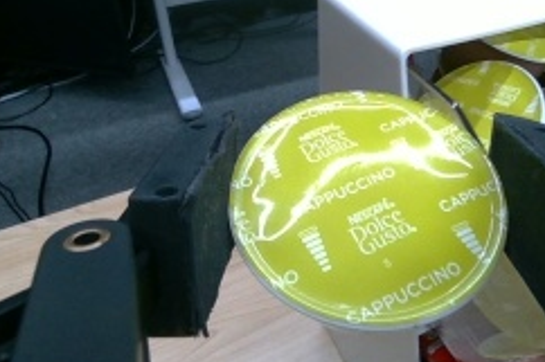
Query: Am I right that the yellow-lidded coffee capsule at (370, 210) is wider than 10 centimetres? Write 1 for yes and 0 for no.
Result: 0
